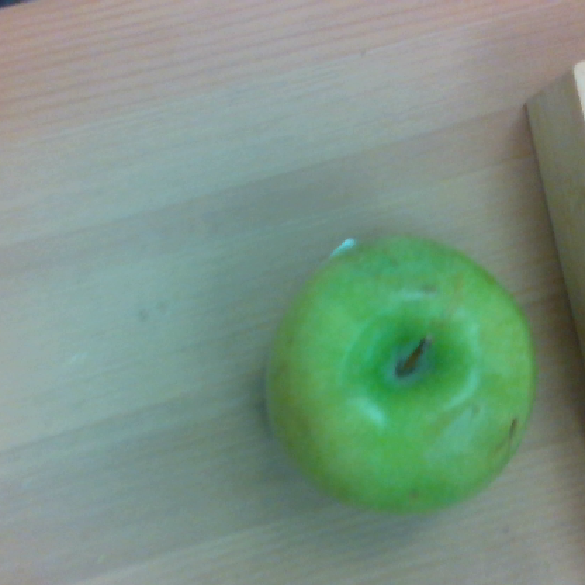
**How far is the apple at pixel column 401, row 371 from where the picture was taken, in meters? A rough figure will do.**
0.20 meters.

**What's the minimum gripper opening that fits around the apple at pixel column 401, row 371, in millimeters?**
63 millimeters.

